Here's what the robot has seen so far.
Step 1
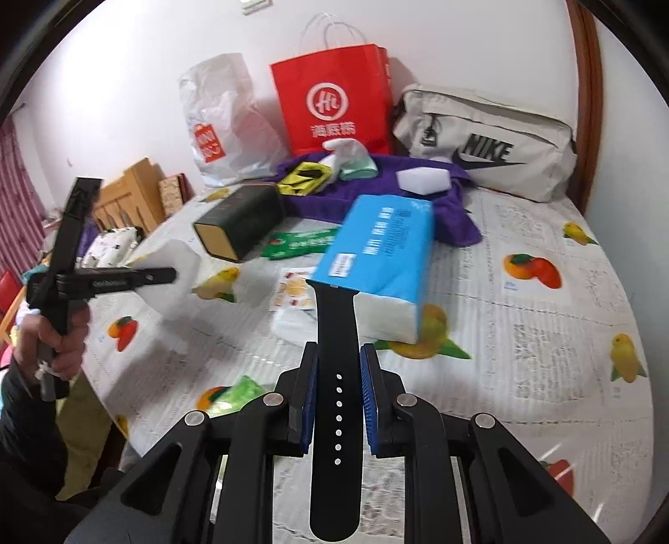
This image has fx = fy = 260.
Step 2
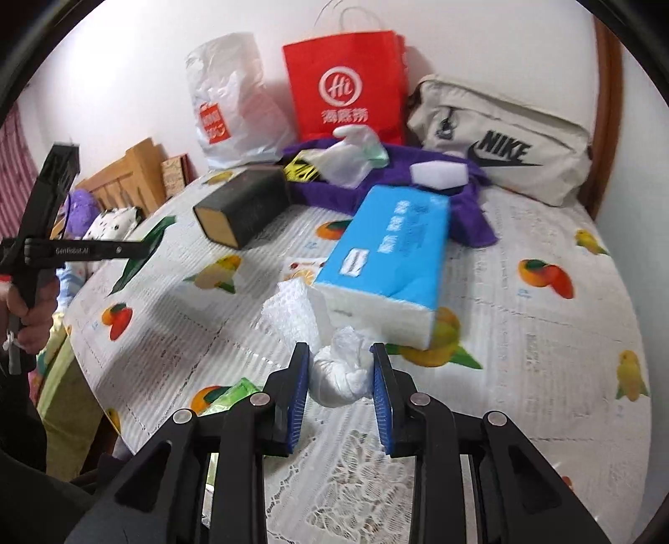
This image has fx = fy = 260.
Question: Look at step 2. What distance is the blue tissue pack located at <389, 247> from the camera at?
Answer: 19.2 centimeters

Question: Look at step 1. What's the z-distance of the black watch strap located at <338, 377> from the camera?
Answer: 10.6 centimeters

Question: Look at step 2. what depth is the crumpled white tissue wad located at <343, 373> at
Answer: 10.6 centimeters

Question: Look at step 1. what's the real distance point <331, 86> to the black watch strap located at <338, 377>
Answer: 52.3 centimeters

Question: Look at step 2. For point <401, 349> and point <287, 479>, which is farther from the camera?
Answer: point <401, 349>

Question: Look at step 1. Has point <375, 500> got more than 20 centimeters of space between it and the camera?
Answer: no

